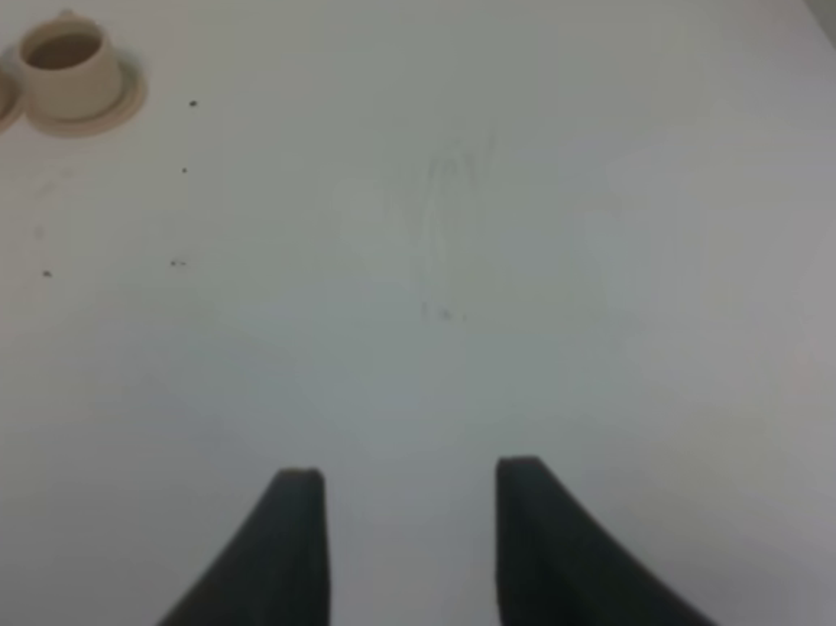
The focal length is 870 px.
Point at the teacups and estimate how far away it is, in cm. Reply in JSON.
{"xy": [62, 61], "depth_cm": 53.0}
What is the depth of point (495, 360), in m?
0.41
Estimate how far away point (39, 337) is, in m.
0.43
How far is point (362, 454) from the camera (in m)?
0.38
